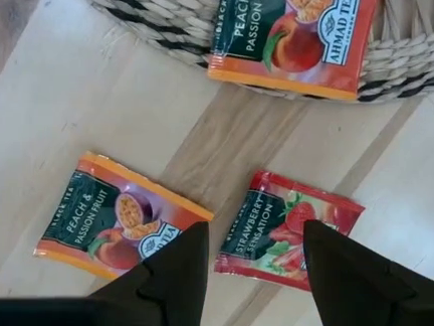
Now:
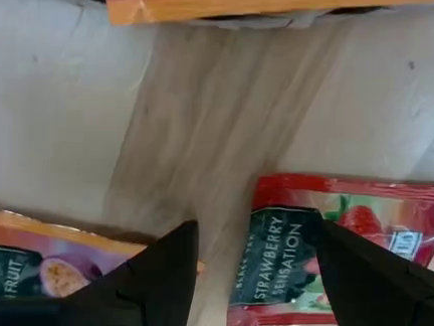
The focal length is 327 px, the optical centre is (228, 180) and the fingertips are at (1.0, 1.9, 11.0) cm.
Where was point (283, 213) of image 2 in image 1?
[264, 196]
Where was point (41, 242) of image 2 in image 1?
[123, 182]
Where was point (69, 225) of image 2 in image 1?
[143, 175]
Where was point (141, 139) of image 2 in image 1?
[197, 136]
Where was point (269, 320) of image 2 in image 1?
[241, 271]
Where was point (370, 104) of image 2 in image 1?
[317, 144]
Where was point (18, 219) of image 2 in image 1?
[115, 165]
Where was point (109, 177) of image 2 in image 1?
[172, 154]
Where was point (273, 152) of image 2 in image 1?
[265, 159]
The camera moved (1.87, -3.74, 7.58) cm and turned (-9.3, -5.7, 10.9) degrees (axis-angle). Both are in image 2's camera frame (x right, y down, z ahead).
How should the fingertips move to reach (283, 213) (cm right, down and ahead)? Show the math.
In image 1: (264, 196)
Lens distortion: small
Without the rotation = (264, 196) rotated by (9.3, 5.7, -10.9) degrees = (295, 132)
Shift in y = 132 - 213 = -81 px
Pixels from centre = 132 - 180 = -48 px
Depth = (focal length * move down - pixels from centre * move ahead) / shift = (327 * (-3.74) - (-48) * 7.58) / (-81) = (-1222.98 - (-363.84)) / (-81) = -859.14 / (-81) = 10.6 cm
Right of the camera = (x - centre x) * depth / focal length = (283 - 228) * 10.6 / 327 = 1.8 cm
Down from the camera = (y - centre y) * depth / focal length = (213 - 180) * 10.6 / 327 = 1.1 cm
Offset = (right, down, depth) - fingertips = (1.8, 1.1, 10.6) - (1.0, 1.9, 11.0) = (0.8, -0.8, -0.4) cm
Between the fingers? yes
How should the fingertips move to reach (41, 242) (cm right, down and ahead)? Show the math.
In image 1: (123, 182)
Lens distortion: small
Without the rotation = (123, 182) rotated by (9.3, 5.7, -10.9) degrees = (154, 146)
Shift in x = 154 - 41 = 113 px
Pixels from centre = 154 - 228 = -74 px
Depth = (focal length * move right - pixels from centre * move ahead) / shift = (327 * 1.87 - (-74) * 7.58) / 113 = (611.49 - (-560.92)) / 113 = 1172.41 / 113 = 10.4 cm
Right of the camera = (x - centre x) * depth / focal length = (41 - 228) * 10.4 / 327 = -5.9 cm
Down from the camera = (y - centre y) * depth / focal length = (242 - 180) * 10.4 / 327 = 2.0 cm
Offset = (right, down, depth) - fingertips = (-5.9, 2.0, 10.4) - (1.0, 1.9, 11.0) = (-6.9, 0.1, -0.6) cm
Between the fingers? no
